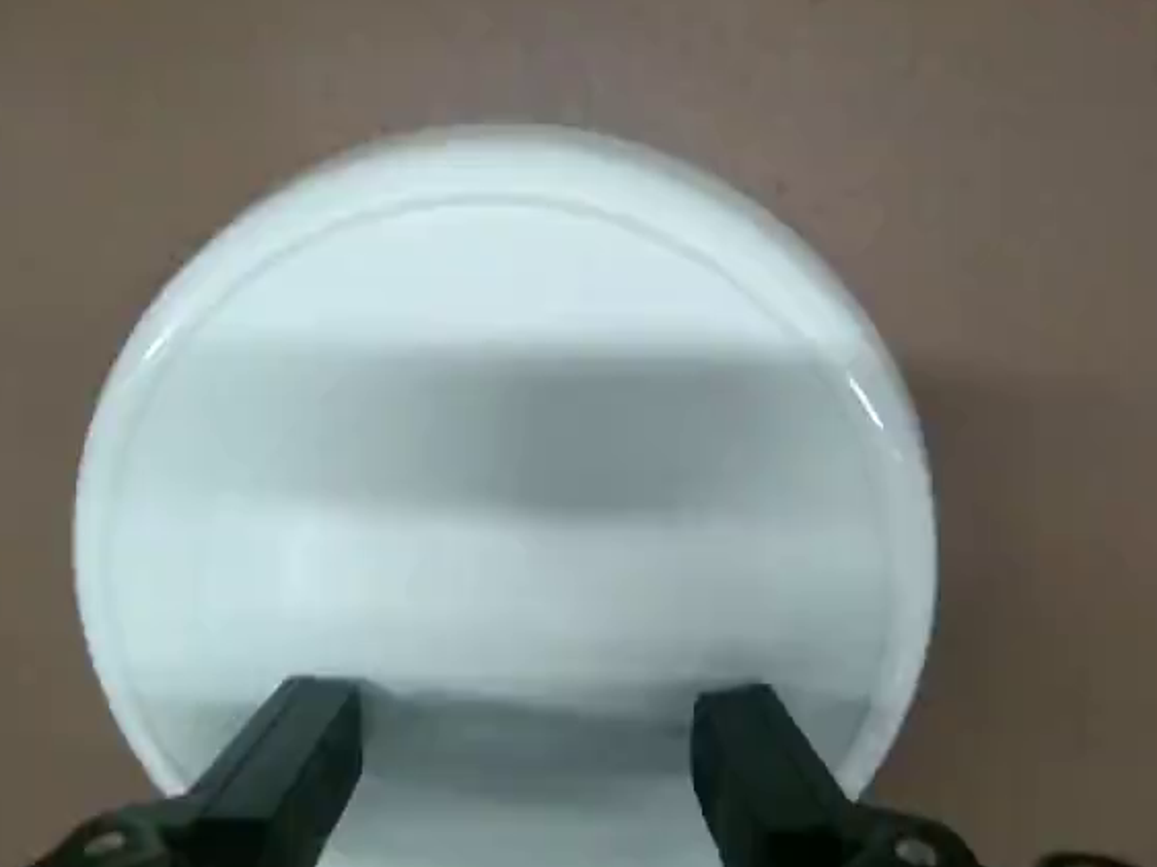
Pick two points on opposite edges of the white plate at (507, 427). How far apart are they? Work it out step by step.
True span ≈ 15.9 cm
Opposite edges: (77, 529), (931, 529)
Span in the image = 931 − 77 = 854 px
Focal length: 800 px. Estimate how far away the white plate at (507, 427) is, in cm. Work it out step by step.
Distance from the camera = focal length × true span / span in the image = 800 × 15.9 / 854 = 14.9 cm
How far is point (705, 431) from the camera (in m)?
0.139
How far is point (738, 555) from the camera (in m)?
0.143
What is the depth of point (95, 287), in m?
0.172
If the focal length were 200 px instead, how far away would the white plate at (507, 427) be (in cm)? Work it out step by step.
Distance from the camera = focal length × true span / span in the image = 200 × 15.9 / 854 = 3.7 cm
